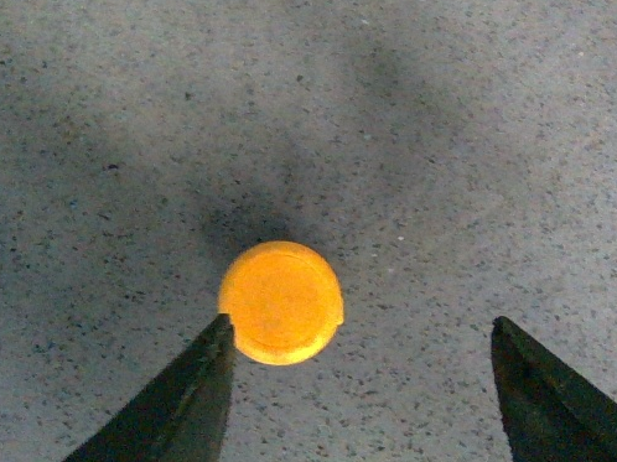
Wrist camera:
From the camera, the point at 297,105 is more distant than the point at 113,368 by 3.5 cm.
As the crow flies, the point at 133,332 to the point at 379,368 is 10.5 cm.
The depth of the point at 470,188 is 23.7 cm.
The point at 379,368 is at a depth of 21.3 cm.
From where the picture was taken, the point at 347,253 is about 22.4 cm away.
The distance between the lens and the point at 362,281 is 22.2 cm.
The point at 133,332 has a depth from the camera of 20.9 cm.
